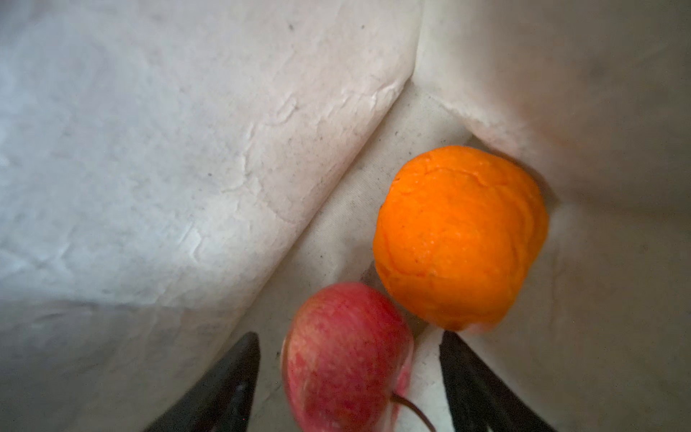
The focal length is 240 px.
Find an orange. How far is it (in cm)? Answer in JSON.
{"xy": [460, 235], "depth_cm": 8.2}
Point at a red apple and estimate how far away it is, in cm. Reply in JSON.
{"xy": [347, 359], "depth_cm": 8.4}
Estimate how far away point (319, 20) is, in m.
0.068
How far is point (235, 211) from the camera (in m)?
0.099
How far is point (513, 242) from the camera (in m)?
0.081
